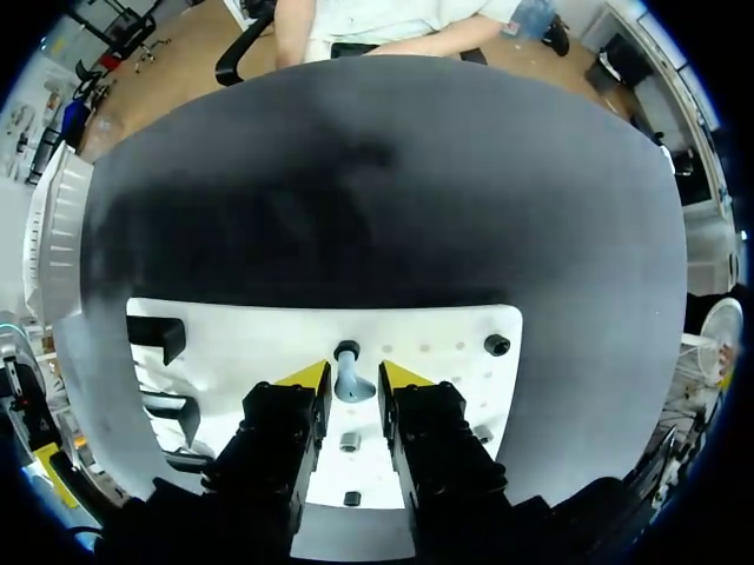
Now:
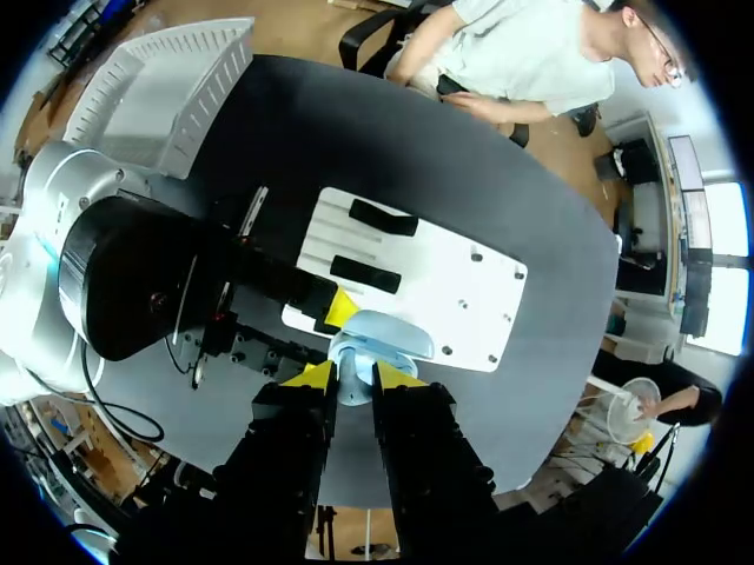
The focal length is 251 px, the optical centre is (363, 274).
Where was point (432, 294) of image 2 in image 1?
hidden
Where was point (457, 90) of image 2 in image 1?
[365, 50]
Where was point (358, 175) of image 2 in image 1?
[149, 263]
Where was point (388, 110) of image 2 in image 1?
[171, 144]
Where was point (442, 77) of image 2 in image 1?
[336, 46]
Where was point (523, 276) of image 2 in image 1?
[504, 331]
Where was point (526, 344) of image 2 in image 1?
[547, 431]
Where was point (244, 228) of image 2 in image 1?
moved
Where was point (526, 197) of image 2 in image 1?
[465, 133]
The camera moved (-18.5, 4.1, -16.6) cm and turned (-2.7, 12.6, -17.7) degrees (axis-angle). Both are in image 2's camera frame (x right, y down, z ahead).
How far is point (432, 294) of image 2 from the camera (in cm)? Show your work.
Same point in image 1: hidden, so can't triangulate
Estimated depth ≈ 28.3 cm
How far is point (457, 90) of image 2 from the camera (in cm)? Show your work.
Same point in image 1: (365, 50)
Lens distortion: too large to triangulate
Estimated depth ≈ 49.8 cm
